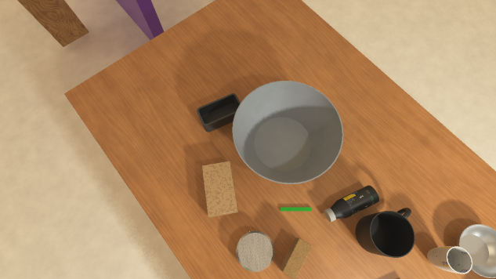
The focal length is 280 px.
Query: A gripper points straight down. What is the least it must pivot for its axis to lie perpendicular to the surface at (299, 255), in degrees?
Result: 0°
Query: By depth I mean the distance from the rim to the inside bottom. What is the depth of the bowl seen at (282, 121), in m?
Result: 0.101m
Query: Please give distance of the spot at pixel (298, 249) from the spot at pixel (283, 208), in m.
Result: 0.107m
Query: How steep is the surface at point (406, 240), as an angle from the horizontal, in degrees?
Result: 89°
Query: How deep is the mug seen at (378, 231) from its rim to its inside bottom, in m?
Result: 0.087m
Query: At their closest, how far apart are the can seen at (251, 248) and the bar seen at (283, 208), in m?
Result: 0.066m
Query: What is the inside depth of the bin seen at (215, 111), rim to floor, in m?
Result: 0.042m
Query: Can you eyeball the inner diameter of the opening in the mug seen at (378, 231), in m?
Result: 0.089m
